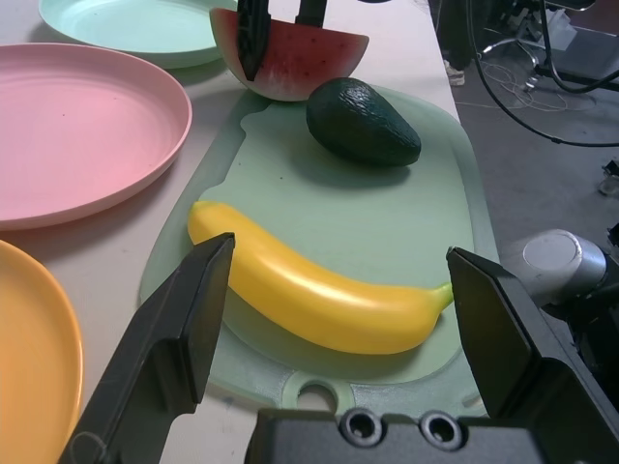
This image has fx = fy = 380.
**Next: overall length of the avocado. (in cm)**
approx. 8.4 cm

**I'm about to grab the avocado. How wide is it (cm)?**
approx. 5.5 cm

**What's the z-distance of the red watermelon wedge from the camera (cm)?**
approx. 30.1 cm

**What's the camera depth reading for the banana (cm)?**
approx. 17.8 cm

